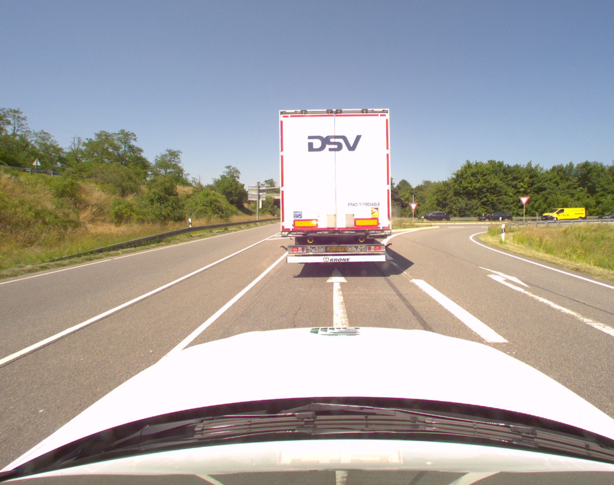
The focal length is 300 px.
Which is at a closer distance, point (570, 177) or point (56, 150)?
point (56, 150)

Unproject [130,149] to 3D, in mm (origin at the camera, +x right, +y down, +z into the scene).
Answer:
(-36437, -19348, 64893)

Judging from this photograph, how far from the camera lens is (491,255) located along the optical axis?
34.6 feet

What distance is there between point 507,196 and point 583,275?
48994 mm

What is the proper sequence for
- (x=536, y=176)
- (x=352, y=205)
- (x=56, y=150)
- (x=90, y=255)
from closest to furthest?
1. (x=352, y=205)
2. (x=90, y=255)
3. (x=56, y=150)
4. (x=536, y=176)

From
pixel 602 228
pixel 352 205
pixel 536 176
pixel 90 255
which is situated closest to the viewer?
pixel 352 205

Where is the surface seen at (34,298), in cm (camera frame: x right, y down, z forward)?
(-516, 101, 638)

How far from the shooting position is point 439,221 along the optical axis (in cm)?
3706

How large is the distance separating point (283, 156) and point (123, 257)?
8.42 meters

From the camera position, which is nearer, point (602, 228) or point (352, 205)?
point (352, 205)

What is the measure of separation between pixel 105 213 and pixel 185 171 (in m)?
58.5

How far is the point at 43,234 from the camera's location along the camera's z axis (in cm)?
1531

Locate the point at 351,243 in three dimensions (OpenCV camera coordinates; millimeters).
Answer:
(1461, 18, 9579)

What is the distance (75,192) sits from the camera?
24777 millimetres

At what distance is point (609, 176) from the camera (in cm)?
4729

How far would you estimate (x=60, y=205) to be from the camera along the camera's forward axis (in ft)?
57.7

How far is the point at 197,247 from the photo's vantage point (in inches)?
595

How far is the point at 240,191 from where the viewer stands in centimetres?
7207

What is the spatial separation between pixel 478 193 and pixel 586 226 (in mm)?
23741

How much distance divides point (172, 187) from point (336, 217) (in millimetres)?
32991

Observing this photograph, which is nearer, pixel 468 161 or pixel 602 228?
pixel 602 228

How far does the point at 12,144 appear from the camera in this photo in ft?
121

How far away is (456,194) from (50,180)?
53.6 m
